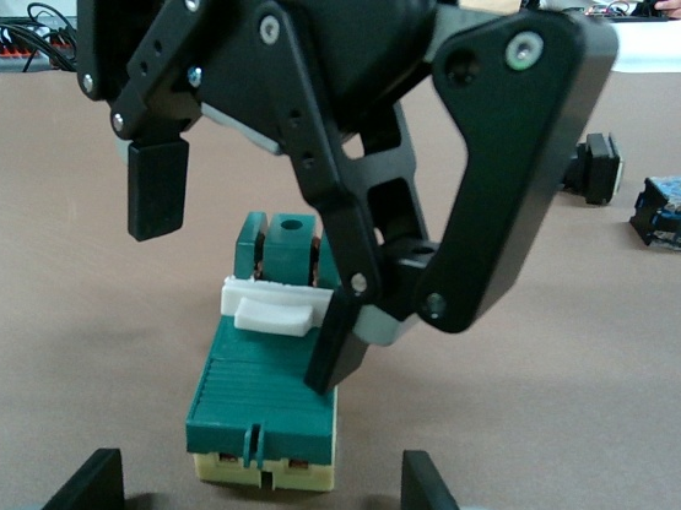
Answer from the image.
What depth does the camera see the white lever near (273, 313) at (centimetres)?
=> 14.9
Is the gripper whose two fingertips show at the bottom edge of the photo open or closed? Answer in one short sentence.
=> The gripper is open.
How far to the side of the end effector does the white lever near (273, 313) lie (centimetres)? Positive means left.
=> -0.4
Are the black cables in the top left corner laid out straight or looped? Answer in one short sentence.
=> The black cables are looped.
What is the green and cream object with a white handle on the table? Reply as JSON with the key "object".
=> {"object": "knife switch"}
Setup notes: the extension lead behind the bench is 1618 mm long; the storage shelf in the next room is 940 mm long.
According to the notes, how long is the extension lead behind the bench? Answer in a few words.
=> 1618 mm
